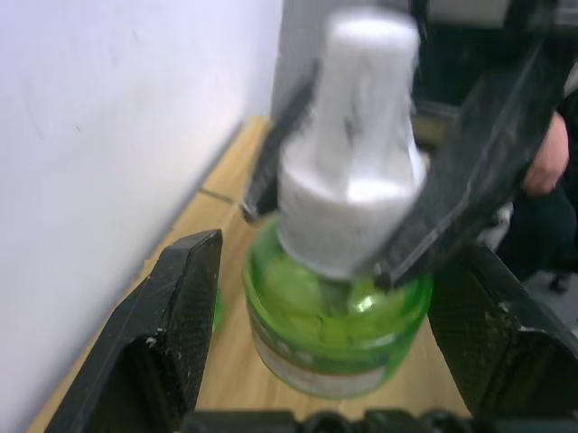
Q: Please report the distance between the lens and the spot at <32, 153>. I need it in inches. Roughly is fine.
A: 8
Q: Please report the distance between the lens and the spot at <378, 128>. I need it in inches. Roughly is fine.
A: 2
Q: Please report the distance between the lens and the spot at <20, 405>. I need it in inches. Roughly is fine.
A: 9
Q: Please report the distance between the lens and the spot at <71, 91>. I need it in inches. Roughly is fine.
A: 9
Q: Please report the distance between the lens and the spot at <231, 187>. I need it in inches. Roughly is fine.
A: 17
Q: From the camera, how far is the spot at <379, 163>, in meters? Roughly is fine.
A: 0.06
